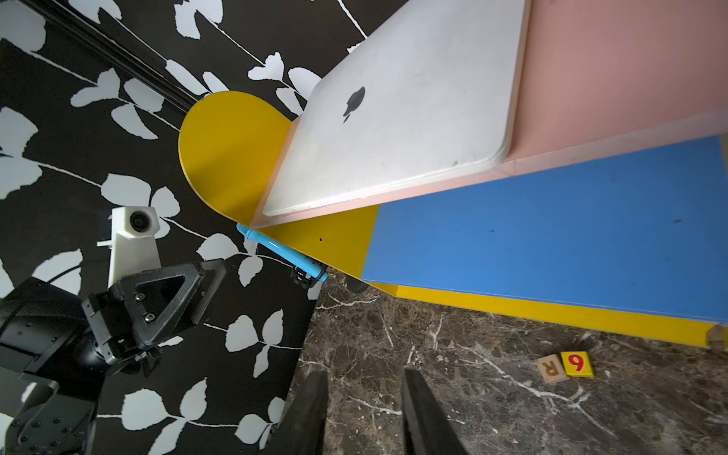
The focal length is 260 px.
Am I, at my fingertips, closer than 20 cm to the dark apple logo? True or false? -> false
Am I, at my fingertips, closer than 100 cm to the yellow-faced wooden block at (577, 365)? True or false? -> true
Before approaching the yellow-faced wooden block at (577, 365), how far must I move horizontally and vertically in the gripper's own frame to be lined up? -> 30.4 cm to the right, 22.6 cm down
